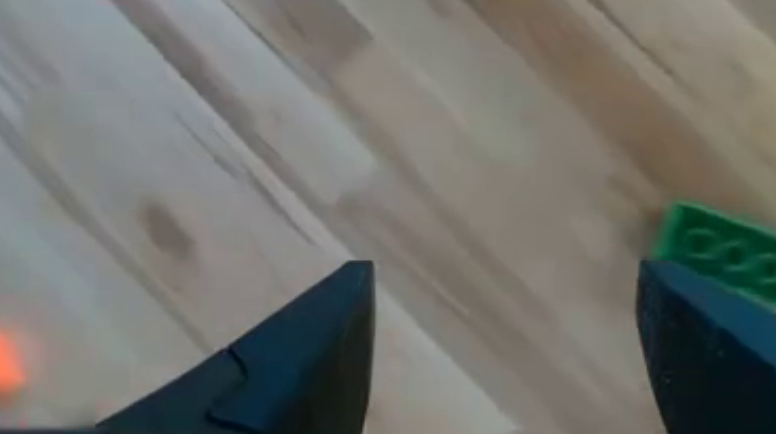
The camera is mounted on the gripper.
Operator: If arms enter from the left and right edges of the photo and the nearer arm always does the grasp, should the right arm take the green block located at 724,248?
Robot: yes
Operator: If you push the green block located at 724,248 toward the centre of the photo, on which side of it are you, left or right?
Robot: right
